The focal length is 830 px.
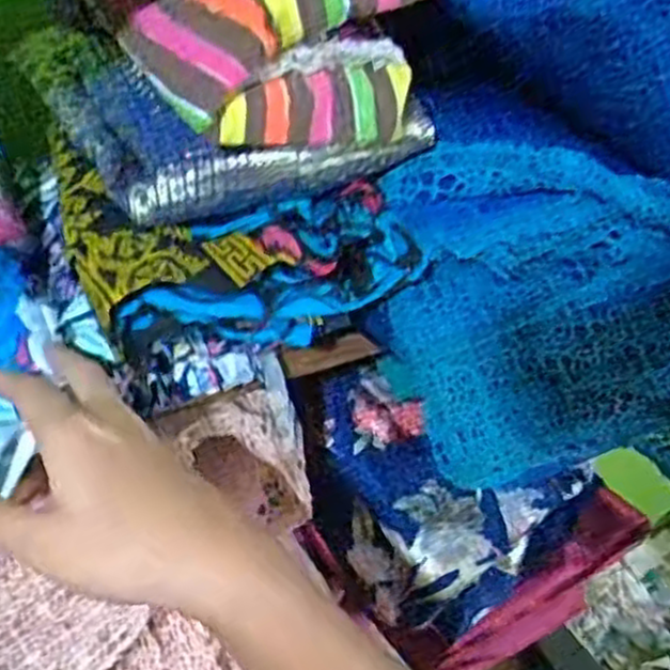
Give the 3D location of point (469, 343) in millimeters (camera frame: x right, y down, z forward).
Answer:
(72, 6, 455)

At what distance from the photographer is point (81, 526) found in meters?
0.29

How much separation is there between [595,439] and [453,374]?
0.09 meters

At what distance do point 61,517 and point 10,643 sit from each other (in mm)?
206

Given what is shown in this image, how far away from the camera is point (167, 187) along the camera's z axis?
38.1 cm

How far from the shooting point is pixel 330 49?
1.262 ft

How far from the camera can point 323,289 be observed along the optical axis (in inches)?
16.17

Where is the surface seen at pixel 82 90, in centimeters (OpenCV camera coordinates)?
(-13.3, -12.7, 44.9)

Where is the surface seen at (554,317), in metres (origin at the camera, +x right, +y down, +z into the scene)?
(0.117, -0.008, 0.459)

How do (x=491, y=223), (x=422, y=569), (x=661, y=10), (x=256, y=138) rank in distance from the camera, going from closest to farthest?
(x=256, y=138) → (x=661, y=10) → (x=491, y=223) → (x=422, y=569)

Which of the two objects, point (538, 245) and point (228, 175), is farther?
point (538, 245)

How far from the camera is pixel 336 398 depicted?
61.4 cm

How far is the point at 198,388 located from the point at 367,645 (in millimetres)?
171

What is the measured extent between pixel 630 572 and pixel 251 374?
1503 millimetres

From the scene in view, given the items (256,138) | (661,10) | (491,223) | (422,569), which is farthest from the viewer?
(422,569)

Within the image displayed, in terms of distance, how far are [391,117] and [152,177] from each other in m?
0.12

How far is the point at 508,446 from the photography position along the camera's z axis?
46.3 cm

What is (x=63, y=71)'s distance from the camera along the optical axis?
46.0cm

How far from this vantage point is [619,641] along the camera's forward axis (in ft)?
5.04

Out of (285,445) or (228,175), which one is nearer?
(228,175)

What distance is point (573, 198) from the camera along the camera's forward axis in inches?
17.85

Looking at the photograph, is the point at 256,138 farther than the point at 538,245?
No

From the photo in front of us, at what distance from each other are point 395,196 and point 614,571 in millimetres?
1440
